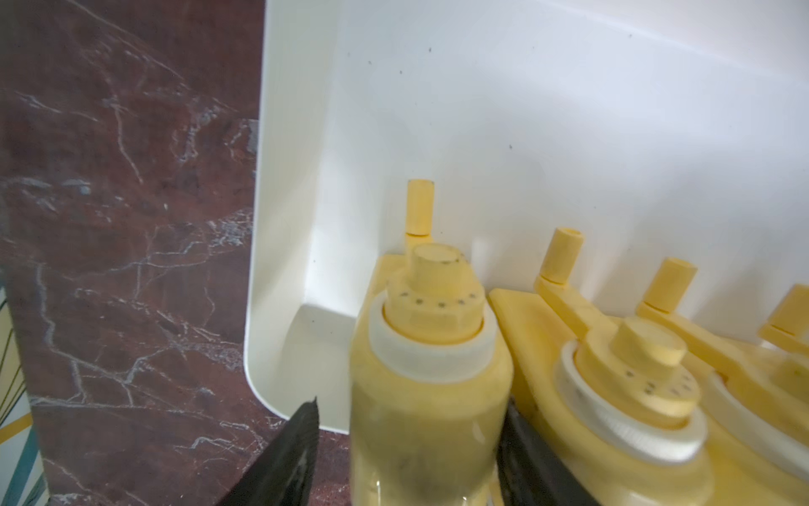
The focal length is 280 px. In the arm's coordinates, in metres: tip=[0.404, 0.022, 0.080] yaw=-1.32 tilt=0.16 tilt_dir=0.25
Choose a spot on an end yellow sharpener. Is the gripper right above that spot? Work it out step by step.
End yellow sharpener: pixel (429, 393)
Spot straight below the gripper: (404, 412)
Error right in the picture ≈ 0.005 m
Error up in the picture ≈ 0.029 m
Picture right, in the arm's axes = (cos(yaw), sin(yaw)) = (cos(-1.32), sin(-1.32)) = (0.248, -0.969)
Picture up, in the arm's axes = (-sin(yaw), cos(yaw)) = (0.969, 0.248)
Move = error right × picture right + error up × picture up = 0.005 × (0.248, -0.969) + 0.029 × (0.969, 0.248) = (0.029, 0.002) m
Goal = tip + move = (0.404, 0.022) + (0.029, 0.002) = (0.433, 0.024) m
Length of the move = √(0.029² + 0.002²) = 0.029 m
Lined up (within 0.02 m)? 0.029 ≥ 0.02, so no
